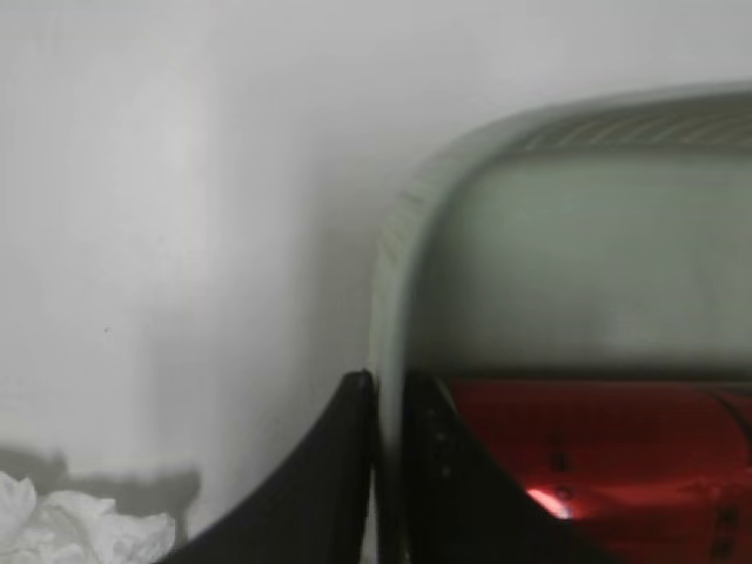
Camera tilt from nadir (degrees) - 13°
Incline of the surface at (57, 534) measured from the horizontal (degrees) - 24°
